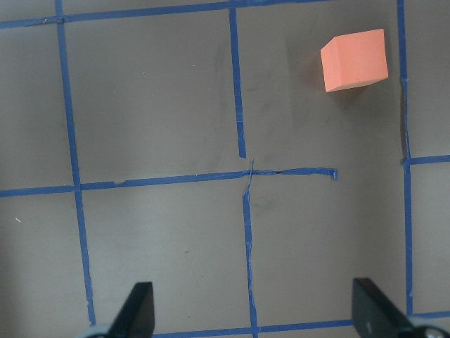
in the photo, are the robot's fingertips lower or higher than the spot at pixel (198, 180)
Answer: lower
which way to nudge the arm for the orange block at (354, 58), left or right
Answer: right
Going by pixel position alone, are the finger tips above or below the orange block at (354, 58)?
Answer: below
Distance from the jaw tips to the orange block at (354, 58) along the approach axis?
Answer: 26.5 cm
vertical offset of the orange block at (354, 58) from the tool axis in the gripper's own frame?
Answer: up by 17.1 cm
